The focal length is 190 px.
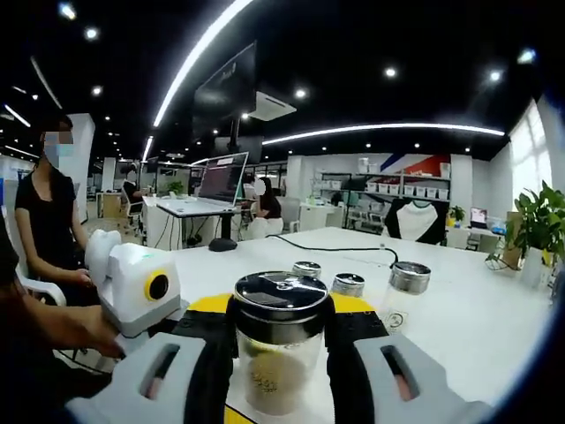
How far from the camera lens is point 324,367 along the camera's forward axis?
15.9cm

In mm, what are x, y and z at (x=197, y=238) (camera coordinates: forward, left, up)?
(2327, 1121, -350)

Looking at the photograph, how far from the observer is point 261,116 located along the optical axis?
338.4 cm

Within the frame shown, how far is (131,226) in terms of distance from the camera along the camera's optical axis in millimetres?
3127

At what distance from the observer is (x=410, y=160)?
410.8cm

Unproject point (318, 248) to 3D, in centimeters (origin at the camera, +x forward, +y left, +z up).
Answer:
(66.0, -13.7, -13.3)

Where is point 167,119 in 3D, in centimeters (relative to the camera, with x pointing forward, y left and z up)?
(368.3, 287.9, 235.0)

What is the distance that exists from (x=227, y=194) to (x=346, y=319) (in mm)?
743

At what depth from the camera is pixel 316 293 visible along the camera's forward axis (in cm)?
9.6

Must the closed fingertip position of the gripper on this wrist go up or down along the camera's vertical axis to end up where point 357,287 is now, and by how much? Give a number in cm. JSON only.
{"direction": "down", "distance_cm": 4.2}

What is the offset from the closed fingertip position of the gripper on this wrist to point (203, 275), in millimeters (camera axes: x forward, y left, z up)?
(255, 186, -88)

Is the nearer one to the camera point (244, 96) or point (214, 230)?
point (244, 96)

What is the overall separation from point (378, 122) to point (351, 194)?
1.76 meters

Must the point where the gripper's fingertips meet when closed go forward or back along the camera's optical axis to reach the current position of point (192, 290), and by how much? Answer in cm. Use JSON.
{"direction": "forward", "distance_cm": 18.2}

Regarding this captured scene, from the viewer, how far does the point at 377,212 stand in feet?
14.52

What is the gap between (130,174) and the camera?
2590 millimetres

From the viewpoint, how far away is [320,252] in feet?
2.12

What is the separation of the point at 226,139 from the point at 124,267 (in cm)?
211.9

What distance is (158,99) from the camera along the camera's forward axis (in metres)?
2.69

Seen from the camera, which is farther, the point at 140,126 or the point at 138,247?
the point at 140,126

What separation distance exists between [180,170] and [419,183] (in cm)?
690.2

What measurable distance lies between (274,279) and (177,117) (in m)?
4.99

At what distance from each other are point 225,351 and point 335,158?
5973mm

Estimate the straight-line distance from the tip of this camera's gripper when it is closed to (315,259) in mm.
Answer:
465

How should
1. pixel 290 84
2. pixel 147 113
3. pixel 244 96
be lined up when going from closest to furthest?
pixel 244 96 → pixel 290 84 → pixel 147 113

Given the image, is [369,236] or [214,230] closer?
[369,236]

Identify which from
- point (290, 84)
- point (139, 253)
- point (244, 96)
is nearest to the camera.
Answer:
point (139, 253)
